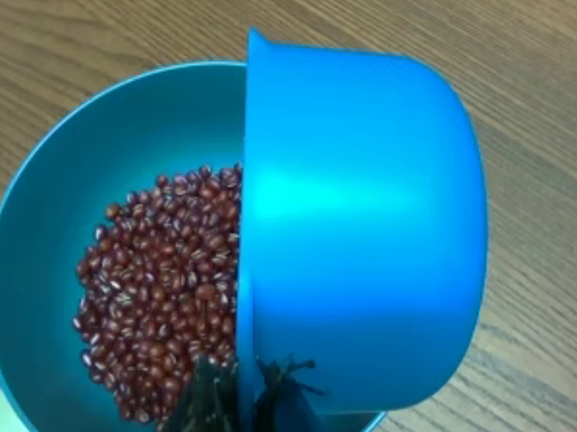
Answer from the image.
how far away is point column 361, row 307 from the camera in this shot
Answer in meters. 0.093 meters.
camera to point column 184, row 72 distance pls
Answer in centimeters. 26.2 centimeters.
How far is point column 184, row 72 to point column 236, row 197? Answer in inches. 2.7 inches.
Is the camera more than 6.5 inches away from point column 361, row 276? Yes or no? No.
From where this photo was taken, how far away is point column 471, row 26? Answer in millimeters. 389 millimeters.
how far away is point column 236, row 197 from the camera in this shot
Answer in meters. 0.301 meters.
